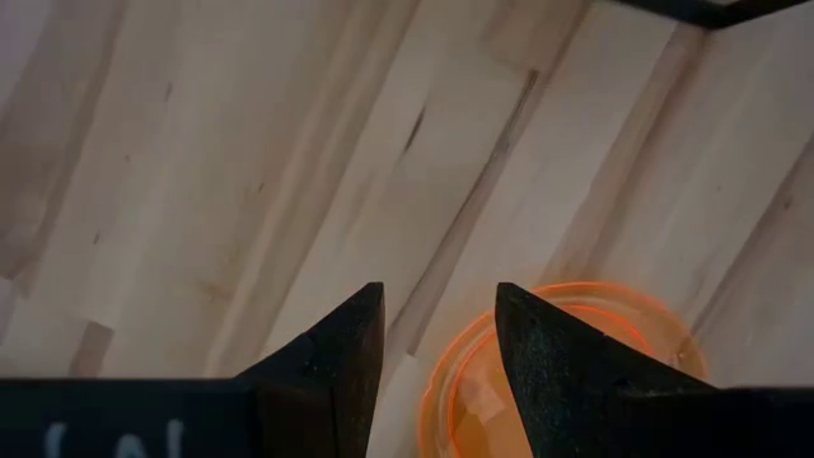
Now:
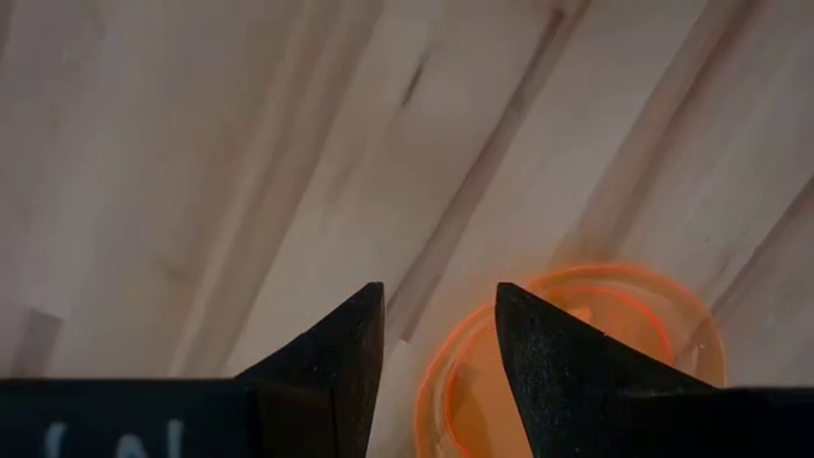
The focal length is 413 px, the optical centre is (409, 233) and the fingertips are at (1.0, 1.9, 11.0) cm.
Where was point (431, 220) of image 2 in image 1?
[432, 245]
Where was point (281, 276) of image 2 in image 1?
[303, 291]
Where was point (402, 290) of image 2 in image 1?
[407, 307]
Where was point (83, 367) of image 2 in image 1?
[127, 371]
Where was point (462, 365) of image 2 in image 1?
[463, 376]
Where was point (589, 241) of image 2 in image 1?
[572, 261]
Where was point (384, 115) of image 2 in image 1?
[391, 157]
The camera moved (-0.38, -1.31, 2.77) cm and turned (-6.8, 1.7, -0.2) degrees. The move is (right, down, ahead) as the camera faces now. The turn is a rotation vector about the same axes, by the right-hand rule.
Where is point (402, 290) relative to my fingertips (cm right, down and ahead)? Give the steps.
Same point in image 1: (407, 307)
Lens distortion: small
Corrected for the turn = (407, 307) rotated by (6.8, -1.7, 0.2) degrees = (395, 257)
Disparity in y = 257 - 290 = -33 px
Pixels from centre = 257 - 233 = 24 px
Depth = (focal length × move down - pixels from centre × move ahead) / disparity = (413 × (-1.31) - 24 × 2.77) / (-33) = (-541.03 - 66.48) / (-33) = -607.51 / (-33) = 18.4 cm
Right of the camera = (x - centre x) × depth / focal length = (402 - 409) × 18.4 / 413 = -0.3 cm
Down from the camera = (y - centre y) × depth / focal length = (290 - 233) × 18.4 / 413 = 2.5 cm
From the fingertips = (right, down, depth) - fingertips = (-0.3, 2.5, 18.4) - (1.0, 1.9, 11.0) = (-1.3, 0.6, 7.4) cm
Between the fingers? no
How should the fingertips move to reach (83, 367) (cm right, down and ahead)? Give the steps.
Same point in image 1: (127, 371)
Lens distortion: small
Corrected for the turn = (127, 371) rotated by (6.8, -1.7, 0.2) degrees = (118, 320)
Disparity in y = 320 - 367 = -47 px
Pixels from centre = 320 - 233 = 87 px
Depth = (focal length × move down - pixels from centre × move ahead) / disparity = (413 × (-1.31) - 87 × 2.77) / (-47) = (-541.03 - 240.99) / (-47) = -782.02 / (-47) = 16.6 cm
Right of the camera ≈ -13.3 cm
Down from the camera ≈ 5.5 cm
From the fingertips = (right, down, depth) - fingertips = (-13.3, 5.5, 16.6) - (1.0, 1.9, 11.0) = (-14.3, 3.6, 5.6) cm
Between the fingers? no
